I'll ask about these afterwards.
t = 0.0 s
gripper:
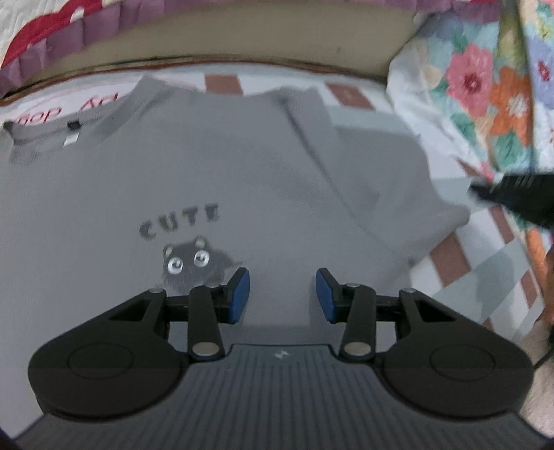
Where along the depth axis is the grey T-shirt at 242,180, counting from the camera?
The camera sees the grey T-shirt at 242,180 at a depth of 214 millimeters.

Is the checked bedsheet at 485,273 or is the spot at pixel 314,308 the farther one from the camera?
Of the checked bedsheet at 485,273 and the spot at pixel 314,308, the one farther from the camera is the checked bedsheet at 485,273.

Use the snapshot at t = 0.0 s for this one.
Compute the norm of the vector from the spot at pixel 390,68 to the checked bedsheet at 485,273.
Taking depth into account, the spot at pixel 390,68 and the checked bedsheet at 485,273 are 394 millimeters apart.

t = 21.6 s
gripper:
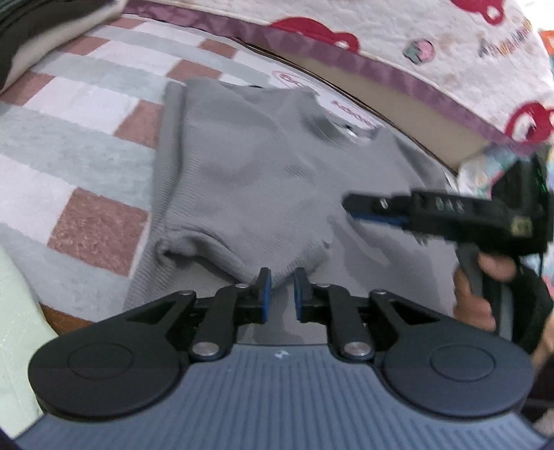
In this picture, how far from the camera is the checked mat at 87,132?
From the viewpoint of this photo, the checked mat at 87,132 is 181 millimeters away.

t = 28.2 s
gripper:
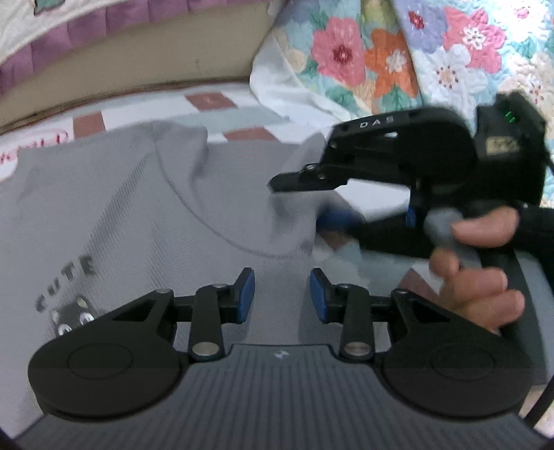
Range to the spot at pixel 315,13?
The distance between the lens and the spot at pixel 315,13 is 393 millimeters.

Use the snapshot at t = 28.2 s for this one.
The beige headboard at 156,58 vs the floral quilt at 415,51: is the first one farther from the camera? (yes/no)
No.

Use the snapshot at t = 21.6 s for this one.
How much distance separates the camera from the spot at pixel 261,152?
The z-distance from the camera to the spot at pixel 261,152 is 237 millimeters.

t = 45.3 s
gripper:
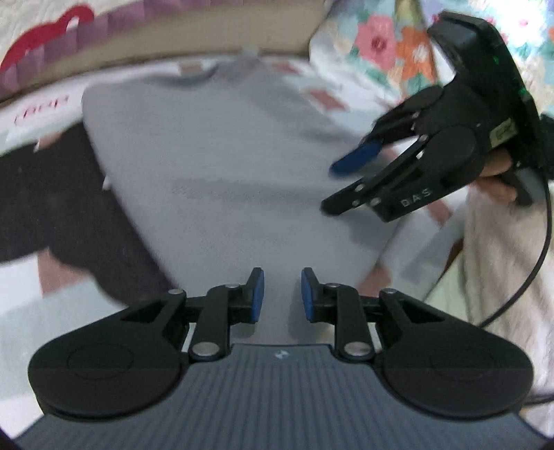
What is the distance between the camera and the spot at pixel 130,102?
The distance from the camera to the spot at pixel 130,102 is 263 millimeters.

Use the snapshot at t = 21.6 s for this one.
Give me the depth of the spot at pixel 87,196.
The picture puts the spot at pixel 87,196 at a depth of 156 millimeters.

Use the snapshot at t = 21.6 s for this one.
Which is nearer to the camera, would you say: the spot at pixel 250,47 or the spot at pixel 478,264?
Between the spot at pixel 250,47 and the spot at pixel 478,264, the one more in the foreground is the spot at pixel 478,264.

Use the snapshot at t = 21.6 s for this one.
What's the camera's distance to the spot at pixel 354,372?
The distance from the camera to the spot at pixel 354,372 is 52 millimeters.

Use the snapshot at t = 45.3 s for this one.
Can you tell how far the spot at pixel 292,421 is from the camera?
The scene depth at the spot at pixel 292,421 is 37 millimeters.

